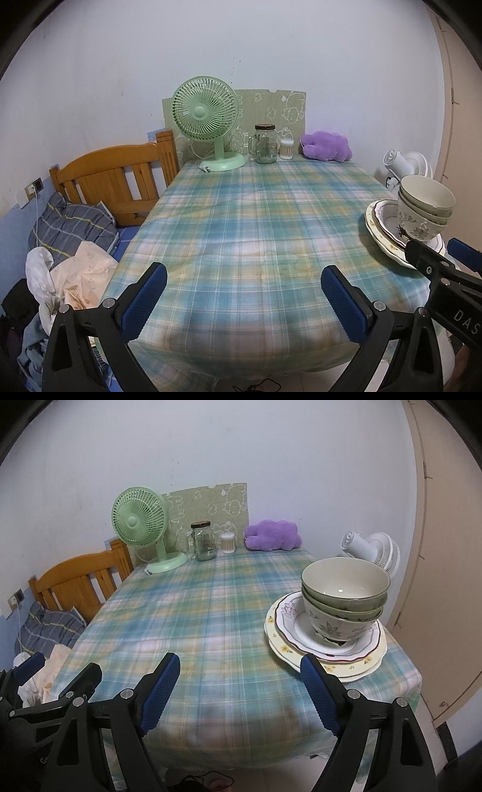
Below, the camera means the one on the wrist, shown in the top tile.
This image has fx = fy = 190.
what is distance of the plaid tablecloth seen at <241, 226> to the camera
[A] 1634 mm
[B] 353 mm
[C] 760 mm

B

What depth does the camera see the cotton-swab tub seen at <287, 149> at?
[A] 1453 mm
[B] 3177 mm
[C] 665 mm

C

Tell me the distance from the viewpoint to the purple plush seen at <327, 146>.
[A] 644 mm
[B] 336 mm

A

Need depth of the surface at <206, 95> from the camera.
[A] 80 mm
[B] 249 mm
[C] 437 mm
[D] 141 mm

C

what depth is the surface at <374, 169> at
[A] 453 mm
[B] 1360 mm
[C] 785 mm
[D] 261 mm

C

